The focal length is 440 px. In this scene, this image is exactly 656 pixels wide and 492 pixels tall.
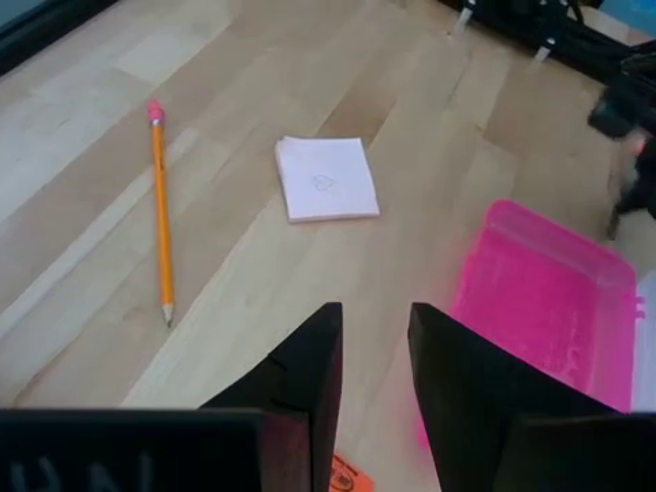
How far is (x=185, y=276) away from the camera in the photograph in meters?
0.310

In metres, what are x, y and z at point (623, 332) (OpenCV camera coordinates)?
(0.231, 0.068, 0.338)

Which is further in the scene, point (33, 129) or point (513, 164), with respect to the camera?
point (513, 164)

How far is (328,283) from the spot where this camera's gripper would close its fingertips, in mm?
223

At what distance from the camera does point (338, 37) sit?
489 millimetres

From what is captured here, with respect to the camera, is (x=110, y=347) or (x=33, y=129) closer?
(x=110, y=347)

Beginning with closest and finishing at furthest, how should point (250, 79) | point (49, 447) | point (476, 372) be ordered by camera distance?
point (49, 447) → point (476, 372) → point (250, 79)

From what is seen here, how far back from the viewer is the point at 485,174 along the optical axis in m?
0.430

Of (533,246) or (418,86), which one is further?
(418,86)

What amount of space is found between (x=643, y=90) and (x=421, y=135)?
343 millimetres

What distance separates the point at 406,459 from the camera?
280 mm

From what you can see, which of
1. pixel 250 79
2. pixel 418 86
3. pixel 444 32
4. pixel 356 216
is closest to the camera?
pixel 356 216

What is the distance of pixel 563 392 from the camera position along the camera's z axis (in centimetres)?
6.2

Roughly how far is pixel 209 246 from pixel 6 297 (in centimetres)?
12.9

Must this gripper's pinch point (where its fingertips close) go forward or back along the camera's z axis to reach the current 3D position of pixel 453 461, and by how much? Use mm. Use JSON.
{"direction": "back", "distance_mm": 33}

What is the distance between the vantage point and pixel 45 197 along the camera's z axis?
1.043 feet

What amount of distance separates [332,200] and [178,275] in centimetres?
13.4

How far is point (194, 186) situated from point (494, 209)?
25.0 centimetres

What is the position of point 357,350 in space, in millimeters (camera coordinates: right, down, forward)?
(21, 73, 310)

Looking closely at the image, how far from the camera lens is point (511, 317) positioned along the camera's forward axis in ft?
1.141

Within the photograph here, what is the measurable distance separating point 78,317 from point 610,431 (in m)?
0.306

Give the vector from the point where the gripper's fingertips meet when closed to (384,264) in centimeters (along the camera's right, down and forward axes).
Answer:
(3.3, -0.5, 24.2)

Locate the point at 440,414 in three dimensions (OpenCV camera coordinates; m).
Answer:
(0.021, 0.032, 0.082)

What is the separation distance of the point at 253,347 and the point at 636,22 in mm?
755

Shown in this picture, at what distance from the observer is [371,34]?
505 millimetres

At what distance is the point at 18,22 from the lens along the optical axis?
37.1cm

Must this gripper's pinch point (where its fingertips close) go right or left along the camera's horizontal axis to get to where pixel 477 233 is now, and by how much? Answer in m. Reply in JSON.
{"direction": "right", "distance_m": 0.121}
